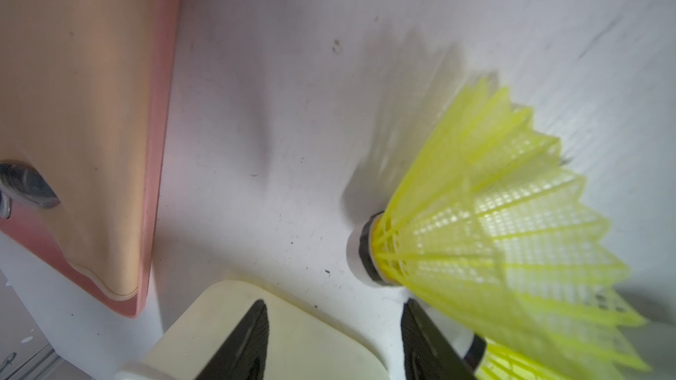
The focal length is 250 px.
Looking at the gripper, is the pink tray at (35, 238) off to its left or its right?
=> left
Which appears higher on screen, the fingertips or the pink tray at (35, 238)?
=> The pink tray at (35, 238)
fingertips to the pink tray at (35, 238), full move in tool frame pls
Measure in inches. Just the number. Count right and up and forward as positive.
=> (-11.3, -3.0, 4.9)
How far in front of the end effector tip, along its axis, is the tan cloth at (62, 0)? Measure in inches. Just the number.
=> 2.4
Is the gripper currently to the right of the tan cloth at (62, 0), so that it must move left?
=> Yes
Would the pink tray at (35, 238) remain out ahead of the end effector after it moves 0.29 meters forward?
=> No
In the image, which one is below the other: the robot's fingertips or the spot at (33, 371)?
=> The spot at (33, 371)
